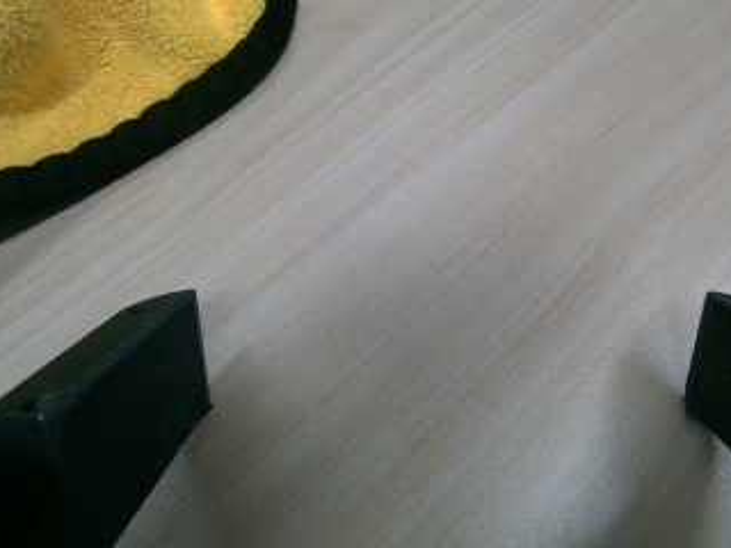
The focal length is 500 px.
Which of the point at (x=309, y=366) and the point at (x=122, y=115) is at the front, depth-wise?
The point at (x=309, y=366).
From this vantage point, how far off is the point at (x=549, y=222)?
11.3 cm.
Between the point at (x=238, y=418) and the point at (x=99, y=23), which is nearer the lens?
The point at (x=238, y=418).
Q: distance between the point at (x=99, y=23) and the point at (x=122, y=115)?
2.5 cm.
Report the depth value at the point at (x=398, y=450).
9.3 cm.
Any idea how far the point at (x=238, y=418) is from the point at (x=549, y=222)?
8.0 cm.
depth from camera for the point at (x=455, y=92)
13.4 cm.
